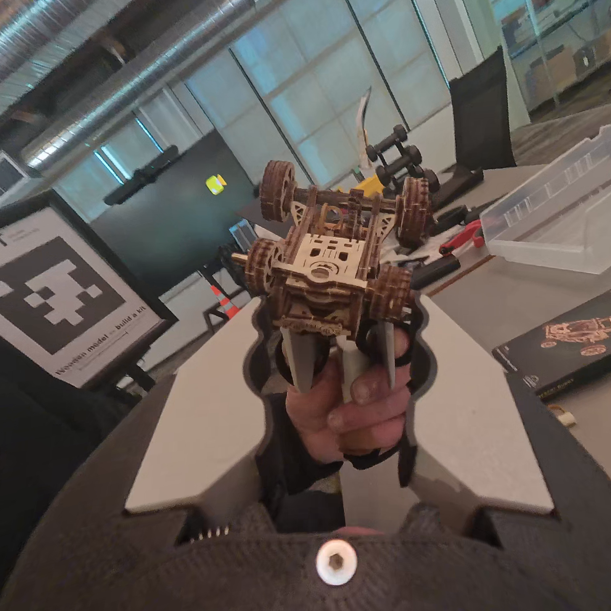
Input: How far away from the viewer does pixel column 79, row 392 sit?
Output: The camera is 35 cm from pixel column 79, row 392.
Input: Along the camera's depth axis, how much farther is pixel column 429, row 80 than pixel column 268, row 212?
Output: 450 cm farther.
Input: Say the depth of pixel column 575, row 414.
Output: Roughly 29 cm from the viewpoint.
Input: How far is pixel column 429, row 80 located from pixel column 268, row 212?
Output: I'd say 568 cm.
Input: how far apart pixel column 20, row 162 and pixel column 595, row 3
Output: I get 676 cm.
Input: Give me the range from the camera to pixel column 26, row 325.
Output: Somewhere near 61 cm.
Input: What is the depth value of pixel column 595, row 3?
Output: The camera is 380 cm from pixel column 595, row 3.
